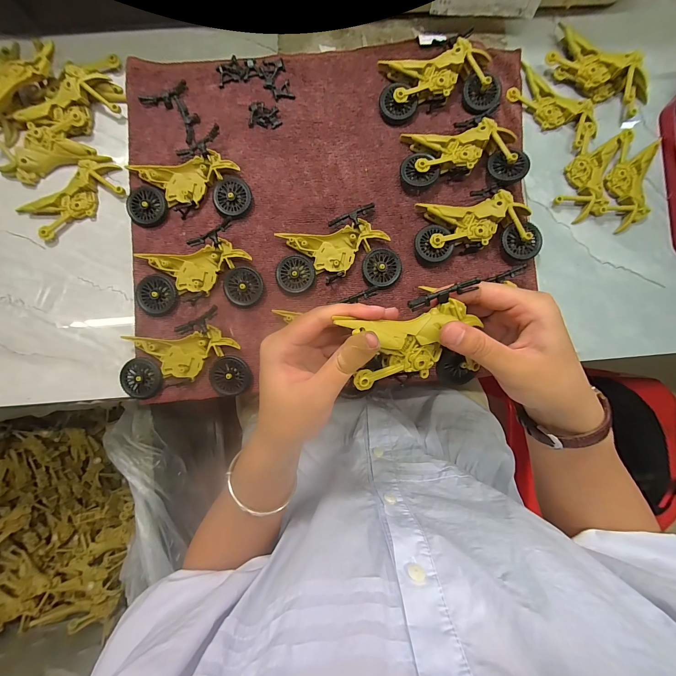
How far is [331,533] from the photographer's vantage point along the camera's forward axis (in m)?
0.22

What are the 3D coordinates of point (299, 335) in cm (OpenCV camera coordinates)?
(-2.5, -0.2, 18.8)

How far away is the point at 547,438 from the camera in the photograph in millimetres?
219

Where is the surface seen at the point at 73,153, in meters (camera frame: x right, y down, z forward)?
(-0.255, -0.178, 0.286)

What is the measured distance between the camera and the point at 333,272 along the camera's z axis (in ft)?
0.94

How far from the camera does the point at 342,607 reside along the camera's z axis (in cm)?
17.2

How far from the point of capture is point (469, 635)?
0.16 meters

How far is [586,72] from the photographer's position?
0.29 meters

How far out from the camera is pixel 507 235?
28.8cm

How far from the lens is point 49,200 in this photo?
28.8 centimetres

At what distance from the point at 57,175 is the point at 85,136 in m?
0.05

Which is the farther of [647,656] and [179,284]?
[179,284]

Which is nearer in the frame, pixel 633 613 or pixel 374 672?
pixel 374 672

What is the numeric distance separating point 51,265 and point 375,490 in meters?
0.39

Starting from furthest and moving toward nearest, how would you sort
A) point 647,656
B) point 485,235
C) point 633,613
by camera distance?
point 485,235 → point 633,613 → point 647,656

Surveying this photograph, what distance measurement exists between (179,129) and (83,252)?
0.16m

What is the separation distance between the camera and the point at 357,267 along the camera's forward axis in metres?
0.29

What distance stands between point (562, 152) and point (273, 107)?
30.0 centimetres

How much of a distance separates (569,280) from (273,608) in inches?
14.89

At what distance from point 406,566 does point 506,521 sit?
90 millimetres

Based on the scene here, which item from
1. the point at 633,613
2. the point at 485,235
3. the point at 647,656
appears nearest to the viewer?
the point at 647,656

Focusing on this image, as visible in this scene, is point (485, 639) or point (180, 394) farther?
point (180, 394)

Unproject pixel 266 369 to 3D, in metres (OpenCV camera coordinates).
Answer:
(-0.047, 0.021, 0.197)
